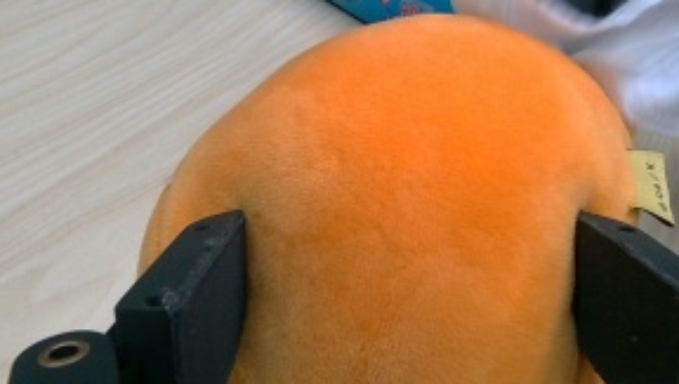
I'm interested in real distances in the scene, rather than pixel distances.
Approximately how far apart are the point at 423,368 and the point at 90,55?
268 mm

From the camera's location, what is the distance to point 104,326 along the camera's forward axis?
0.17 metres

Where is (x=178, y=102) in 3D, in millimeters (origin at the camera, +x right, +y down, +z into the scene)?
(-80, -44, 259)

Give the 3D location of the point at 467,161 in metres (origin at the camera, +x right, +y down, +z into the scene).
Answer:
(0.022, -0.005, 0.088)

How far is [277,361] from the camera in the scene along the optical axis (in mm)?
86

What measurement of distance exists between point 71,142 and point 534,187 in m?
0.21

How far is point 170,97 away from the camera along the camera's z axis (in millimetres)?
262

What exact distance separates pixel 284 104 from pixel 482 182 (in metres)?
0.04

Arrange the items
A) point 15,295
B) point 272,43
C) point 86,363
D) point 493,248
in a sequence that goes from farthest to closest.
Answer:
point 272,43, point 15,295, point 493,248, point 86,363

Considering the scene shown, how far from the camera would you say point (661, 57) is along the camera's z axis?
0.13 metres

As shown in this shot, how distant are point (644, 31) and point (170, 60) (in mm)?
231

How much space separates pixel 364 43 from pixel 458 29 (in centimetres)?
1.9

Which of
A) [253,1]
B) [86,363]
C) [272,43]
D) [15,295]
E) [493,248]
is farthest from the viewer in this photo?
[253,1]

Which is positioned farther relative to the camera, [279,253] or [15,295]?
[15,295]

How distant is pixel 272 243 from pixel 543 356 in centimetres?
5.0

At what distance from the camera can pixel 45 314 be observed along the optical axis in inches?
6.90

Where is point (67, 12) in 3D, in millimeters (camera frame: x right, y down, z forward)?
(-158, -104, 308)

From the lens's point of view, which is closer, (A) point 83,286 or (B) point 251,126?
(B) point 251,126

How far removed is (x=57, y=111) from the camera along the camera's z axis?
24.8cm

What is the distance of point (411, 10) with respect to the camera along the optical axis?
288 millimetres

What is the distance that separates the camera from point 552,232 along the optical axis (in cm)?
8.6

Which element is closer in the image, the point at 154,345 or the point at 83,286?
the point at 154,345

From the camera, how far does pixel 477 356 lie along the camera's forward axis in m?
0.08
